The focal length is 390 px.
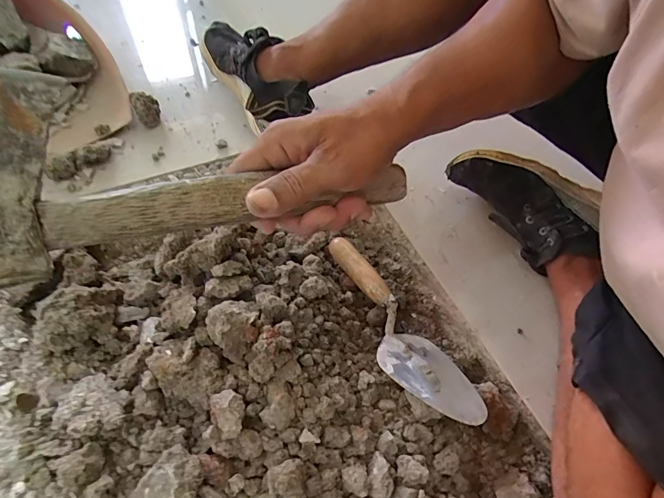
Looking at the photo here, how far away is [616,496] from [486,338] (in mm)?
203

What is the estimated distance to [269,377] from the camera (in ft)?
1.326

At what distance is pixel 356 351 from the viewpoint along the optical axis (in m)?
0.473

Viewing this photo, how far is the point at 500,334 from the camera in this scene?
0.486 meters

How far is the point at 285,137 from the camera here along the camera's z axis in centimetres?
26.6

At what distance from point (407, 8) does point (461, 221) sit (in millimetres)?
300

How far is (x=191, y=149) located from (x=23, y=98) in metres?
0.442

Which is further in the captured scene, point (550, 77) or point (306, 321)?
point (306, 321)

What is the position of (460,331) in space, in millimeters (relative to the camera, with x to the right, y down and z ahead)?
(172, 110, 516)

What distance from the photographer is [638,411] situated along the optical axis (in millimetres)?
326

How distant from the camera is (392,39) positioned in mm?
529

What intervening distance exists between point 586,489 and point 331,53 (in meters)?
0.579

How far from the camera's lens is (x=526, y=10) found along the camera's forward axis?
1.047 feet

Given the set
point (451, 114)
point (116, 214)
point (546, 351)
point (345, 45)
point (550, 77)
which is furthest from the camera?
point (345, 45)

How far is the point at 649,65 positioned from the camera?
211mm

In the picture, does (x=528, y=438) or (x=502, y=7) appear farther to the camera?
(x=528, y=438)

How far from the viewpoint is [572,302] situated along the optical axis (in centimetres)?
46.2

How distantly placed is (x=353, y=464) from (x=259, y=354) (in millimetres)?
149

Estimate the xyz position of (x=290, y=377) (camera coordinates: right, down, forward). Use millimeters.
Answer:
(-44, 136, 408)

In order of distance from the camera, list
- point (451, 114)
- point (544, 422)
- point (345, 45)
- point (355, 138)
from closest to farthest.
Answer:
1. point (355, 138)
2. point (451, 114)
3. point (544, 422)
4. point (345, 45)

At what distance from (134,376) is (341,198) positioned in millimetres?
311

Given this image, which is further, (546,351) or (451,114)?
(546,351)

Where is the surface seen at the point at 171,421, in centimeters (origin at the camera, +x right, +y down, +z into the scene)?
(-17.4, 18.7, 41.8)
